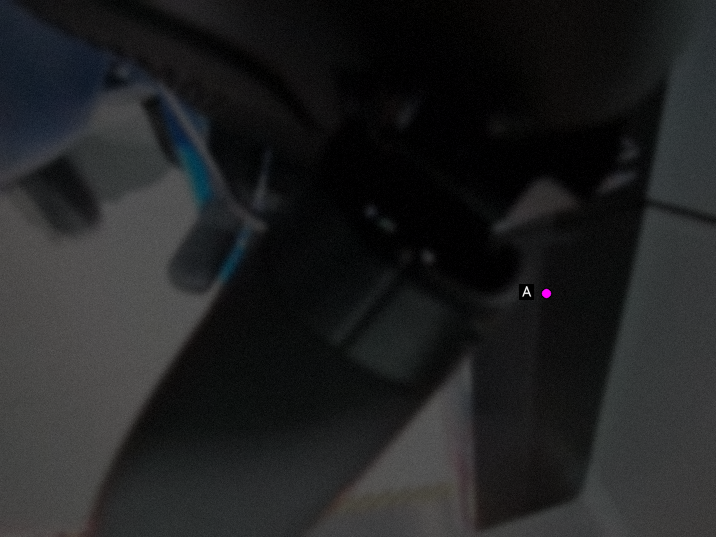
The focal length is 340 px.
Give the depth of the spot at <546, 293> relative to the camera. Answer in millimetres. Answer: 486
